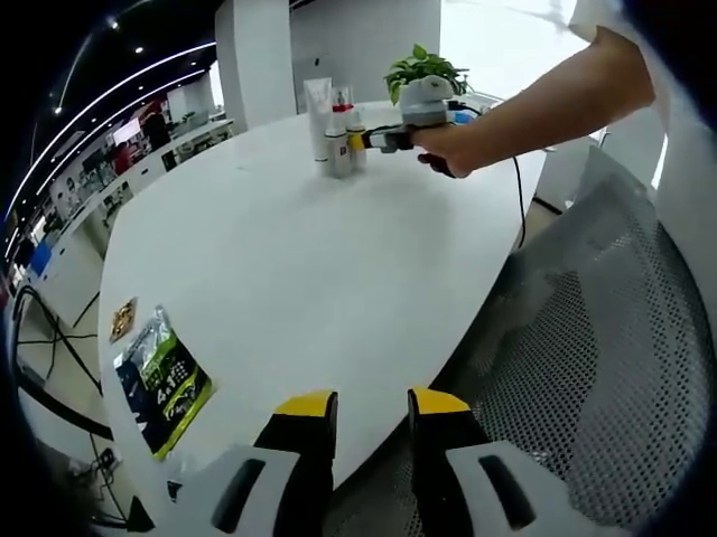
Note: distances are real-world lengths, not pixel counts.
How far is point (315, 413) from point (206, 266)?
265mm

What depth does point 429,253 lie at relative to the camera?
0.262 meters

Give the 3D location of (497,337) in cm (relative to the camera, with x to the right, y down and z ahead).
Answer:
(11.4, 4.8, 18.5)

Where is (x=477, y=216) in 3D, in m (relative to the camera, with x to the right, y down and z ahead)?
(0.159, -0.099, 0.314)

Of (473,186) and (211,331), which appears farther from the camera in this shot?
(473,186)

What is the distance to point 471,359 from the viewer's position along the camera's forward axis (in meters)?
0.189

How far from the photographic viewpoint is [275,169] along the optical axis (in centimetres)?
44.3

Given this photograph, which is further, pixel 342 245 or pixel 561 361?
pixel 342 245

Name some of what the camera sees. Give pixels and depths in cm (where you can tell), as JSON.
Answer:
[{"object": "small card", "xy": [122, 319]}, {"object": "white table", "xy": [291, 269], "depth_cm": 24.9}, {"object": "mesh chair", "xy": [606, 358]}]

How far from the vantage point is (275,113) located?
213.7 cm

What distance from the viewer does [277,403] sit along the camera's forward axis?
15.8 centimetres

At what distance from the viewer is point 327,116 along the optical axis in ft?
1.017

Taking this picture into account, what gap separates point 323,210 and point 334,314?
0.569 ft

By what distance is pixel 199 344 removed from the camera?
18.7 cm

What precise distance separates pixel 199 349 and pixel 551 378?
292 millimetres

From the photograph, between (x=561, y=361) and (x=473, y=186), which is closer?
(x=561, y=361)

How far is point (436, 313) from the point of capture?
0.691ft

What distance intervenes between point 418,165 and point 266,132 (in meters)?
0.709
